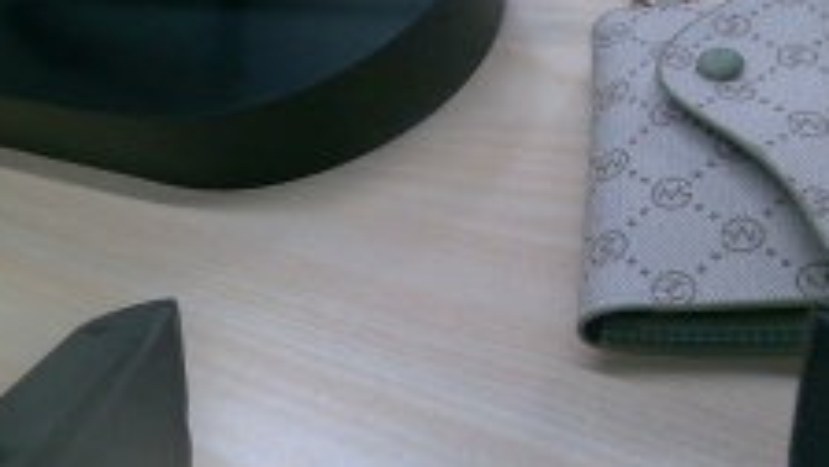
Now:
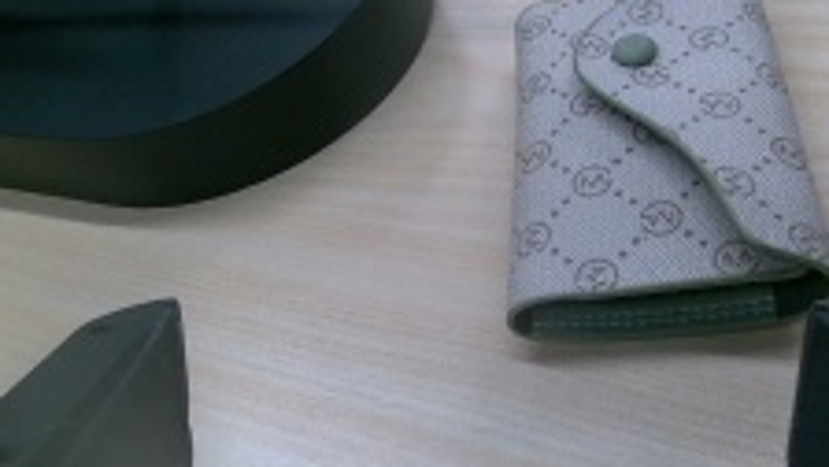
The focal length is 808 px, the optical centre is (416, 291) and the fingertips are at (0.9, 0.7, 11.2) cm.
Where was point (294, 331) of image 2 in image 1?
[354, 324]
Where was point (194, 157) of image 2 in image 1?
[256, 142]
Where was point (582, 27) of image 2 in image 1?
[665, 37]
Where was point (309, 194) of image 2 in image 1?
[374, 187]
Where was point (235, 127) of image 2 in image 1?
[304, 116]
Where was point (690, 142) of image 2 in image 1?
[778, 160]
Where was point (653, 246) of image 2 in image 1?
[734, 262]
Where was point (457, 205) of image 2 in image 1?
[526, 209]
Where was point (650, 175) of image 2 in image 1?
[731, 190]
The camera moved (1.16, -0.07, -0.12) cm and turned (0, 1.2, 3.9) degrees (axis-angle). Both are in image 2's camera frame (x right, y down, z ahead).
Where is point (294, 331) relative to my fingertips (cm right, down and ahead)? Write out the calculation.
Same point in image 1: (354, 324)
Lens distortion: small
Corrected for the turn = (354, 324) rotated by (0, -1.2, -3.9) degrees = (339, 329)
Parallax in x = 339 − 294 = 45 px
Pixels from centre = 339 − 416 = -77 px
Depth = (focal length × move right − pixels from centre × move ahead) ÷ parallax = (808 × 1.16 − (-77) × (-0.12)) ÷ 45 = (937.28 − 9.24) ÷ 45 = 928.04 ÷ 45 = 20.6 cm
Right of the camera = (x − centre x) × depth ÷ focal length = (294 − 416) × 20.6 ÷ 808 = -3.1 cm
Down from the camera = (y − centre y) × depth ÷ focal length = (331 − 291) × 20.6 ÷ 808 = 1.0 cm
Offset = (right, down, depth) − fingertips = (-3.1, 1.0, 20.6) − (0.9, 0.7, 11.2) = (-4.0, 0.3, 9.4) cm
Between the fingers? no
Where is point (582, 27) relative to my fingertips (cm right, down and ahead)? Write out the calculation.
Same point in image 1: (665, 37)
Lens distortion: small
Corrected for the turn = (665, 37) rotated by (0, -1.2, -3.9) degrees = (629, 23)
Parallax in x = 629 − 582 = 47 px
Pixels from centre = 629 − 416 = 213 px
Depth = (focal length × move right − pixels from centre × move ahead) ÷ parallax = (808 × 1.16 − 213 × (-0.12)) ÷ 47 = (937.28 − (-25.56)) ÷ 47 = 962.84 ÷ 47 = 20.5 cm
Right of the camera = (x − centre x) × depth ÷ focal length = (582 − 416) × 20.5 ÷ 808 = 4.2 cm
Down from the camera = (y − centre y) × depth ÷ focal length = (27 − 291) × 20.5 ÷ 808 = -6.7 cm
Offset = (right, down, depth) − fingertips = (4.2, -6.7, 20.5) − (0.9, 0.7, 11.2) = (3.3, -7.4, 9.3) cm
Between the fingers? no
